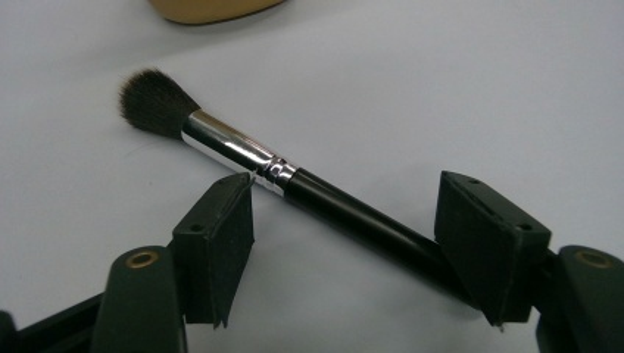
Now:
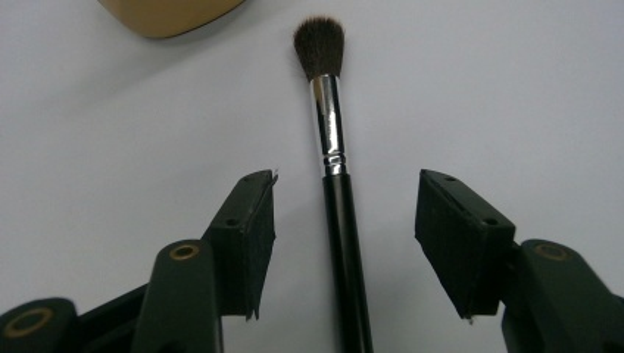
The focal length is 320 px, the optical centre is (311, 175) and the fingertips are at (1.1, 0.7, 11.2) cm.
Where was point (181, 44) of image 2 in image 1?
[203, 34]
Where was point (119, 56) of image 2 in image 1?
[136, 34]
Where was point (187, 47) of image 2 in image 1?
[208, 37]
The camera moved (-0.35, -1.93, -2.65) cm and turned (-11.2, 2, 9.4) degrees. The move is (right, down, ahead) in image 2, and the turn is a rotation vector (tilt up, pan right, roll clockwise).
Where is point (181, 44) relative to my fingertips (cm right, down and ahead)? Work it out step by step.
Match in image 1: (203, 34)
Lens distortion: small
With the camera's turn undone = (203, 34) rotated by (11.2, -2, -9.4) degrees = (148, -27)
Parallax in y = -27 - 44 = -71 px
Pixels from centre = -27 - 175 = -202 px
Depth = (focal length · move down - pixels from centre · move ahead) / parallax = (320 · (-1.93) - (-202) · (-2.65)) / (-71) = (-617.6 - 535.3) / (-71) = -1152.9 / (-71) = 16.2 cm
Right of the camera = (x - centre x) · depth / focal length = (181 - 311) · 16.2 / 320 = -6.6 cm
Down from the camera = (y - centre y) · depth / focal length = (44 - 175) · 16.2 / 320 = -6.6 cm
Offset = (right, down, depth) - fingertips = (-6.6, -6.6, 16.2) - (1.1, 0.7, 11.2) = (-7.7, -7.3, 5.0) cm
Between the fingers? no
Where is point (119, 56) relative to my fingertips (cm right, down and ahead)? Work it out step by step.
Match in image 1: (136, 34)
Lens distortion: small
With the camera's turn undone = (136, 34) rotated by (11.2, -2, -9.4) degrees = (72, -16)
Parallax in y = -16 - 56 = -72 px
Pixels from centre = -16 - 175 = -191 px
Depth = (focal length · move down - pixels from centre · move ahead) / parallax = (320 · (-1.93) - (-191) · (-2.65)) / (-72) = (-617.6 - 506.15) / (-72) = -1123.75 / (-72) = 15.6 cm
Right of the camera ≈ -9.5 cm
Down from the camera ≈ -5.9 cm
Offset = (right, down, depth) - fingertips = (-9.5, -5.9, 15.6) - (1.1, 0.7, 11.2) = (-10.6, -6.6, 4.4) cm
Between the fingers? no
